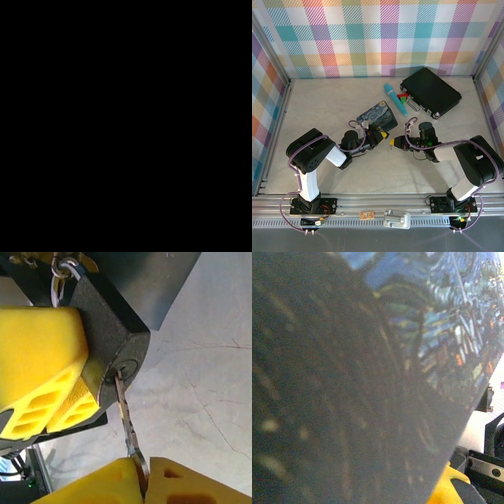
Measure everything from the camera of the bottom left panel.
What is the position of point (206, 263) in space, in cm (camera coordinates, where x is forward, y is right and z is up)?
(18.7, 4.8, 6.9)

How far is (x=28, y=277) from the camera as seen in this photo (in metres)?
0.12

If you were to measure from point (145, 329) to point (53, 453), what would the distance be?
39.6cm

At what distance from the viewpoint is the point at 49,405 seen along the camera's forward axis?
0.11 metres

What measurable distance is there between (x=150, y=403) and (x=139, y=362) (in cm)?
13.9

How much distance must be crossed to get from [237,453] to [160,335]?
4.04 inches

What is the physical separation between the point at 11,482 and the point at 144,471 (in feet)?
1.44

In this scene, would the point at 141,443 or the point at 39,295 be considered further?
the point at 141,443

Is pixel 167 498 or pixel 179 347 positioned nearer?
pixel 167 498

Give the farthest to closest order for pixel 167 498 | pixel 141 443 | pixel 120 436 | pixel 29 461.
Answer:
pixel 29 461 > pixel 120 436 > pixel 141 443 > pixel 167 498

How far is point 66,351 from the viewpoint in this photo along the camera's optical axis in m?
0.10

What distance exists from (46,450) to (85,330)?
41.7cm

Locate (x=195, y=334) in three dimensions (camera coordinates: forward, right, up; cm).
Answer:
(19.2, 4.2, 2.7)

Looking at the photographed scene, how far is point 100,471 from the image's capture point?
84 mm

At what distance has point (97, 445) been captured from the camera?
1.028 ft

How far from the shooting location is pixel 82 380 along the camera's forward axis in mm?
110

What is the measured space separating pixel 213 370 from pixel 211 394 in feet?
0.04

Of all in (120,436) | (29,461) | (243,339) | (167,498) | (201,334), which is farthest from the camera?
(29,461)

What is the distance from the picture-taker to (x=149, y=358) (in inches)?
9.38

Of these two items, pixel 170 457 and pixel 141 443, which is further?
pixel 141 443

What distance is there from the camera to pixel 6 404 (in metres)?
0.10

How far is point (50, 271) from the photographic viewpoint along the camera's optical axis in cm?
11.2

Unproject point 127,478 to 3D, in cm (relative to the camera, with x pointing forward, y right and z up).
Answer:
(8.0, 0.0, -2.4)
